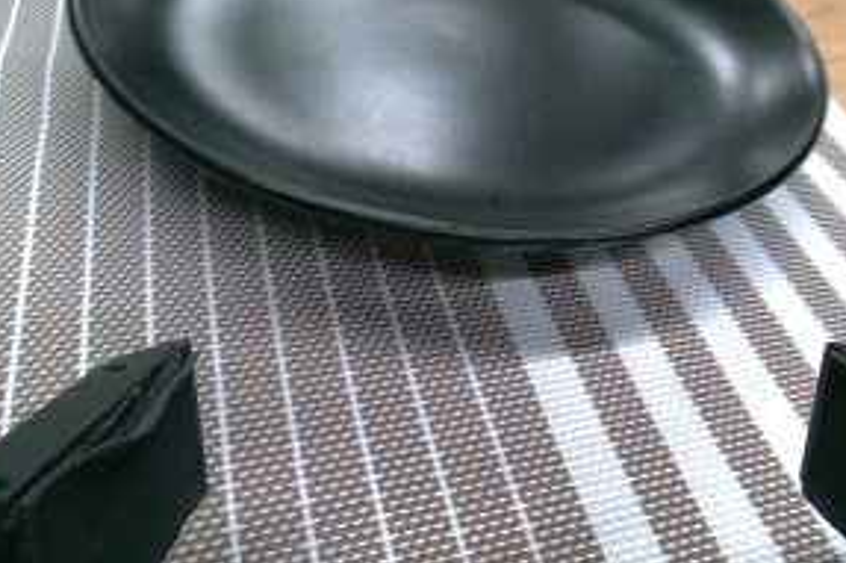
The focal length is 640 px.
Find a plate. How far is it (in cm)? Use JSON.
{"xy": [455, 81], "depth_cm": 19.7}
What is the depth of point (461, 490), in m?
0.121
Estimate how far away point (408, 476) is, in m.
0.122
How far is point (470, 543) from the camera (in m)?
0.115
